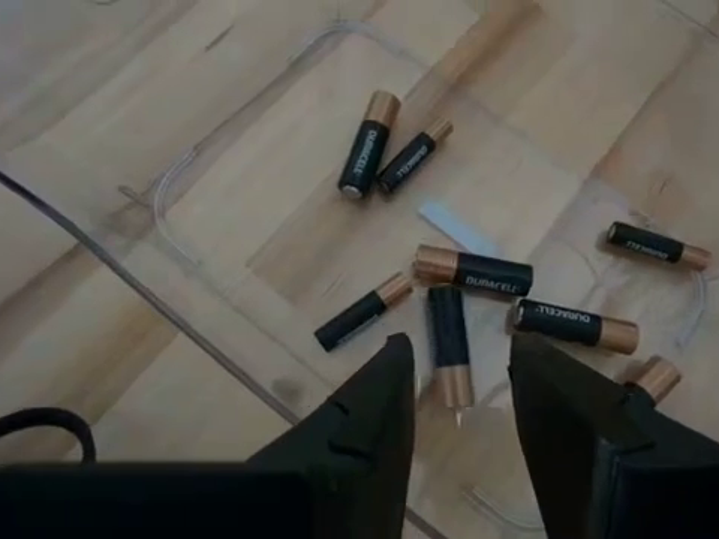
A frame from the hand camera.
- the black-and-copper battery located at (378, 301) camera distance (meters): 0.202
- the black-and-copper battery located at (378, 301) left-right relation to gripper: left
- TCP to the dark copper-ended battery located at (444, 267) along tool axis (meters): 0.093
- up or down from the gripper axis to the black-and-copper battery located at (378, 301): down
